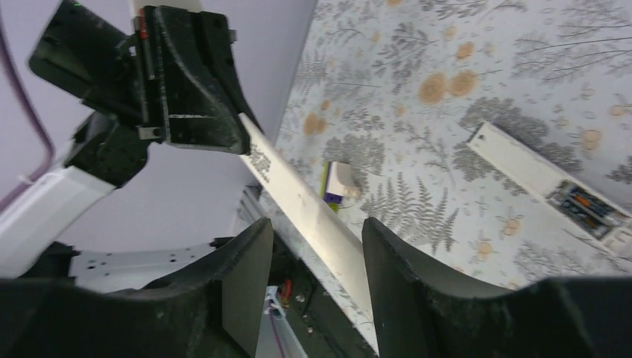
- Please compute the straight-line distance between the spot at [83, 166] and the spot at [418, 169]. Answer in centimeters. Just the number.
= 37.1
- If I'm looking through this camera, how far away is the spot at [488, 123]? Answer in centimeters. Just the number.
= 31.1
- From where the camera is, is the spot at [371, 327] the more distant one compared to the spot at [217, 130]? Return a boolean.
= True
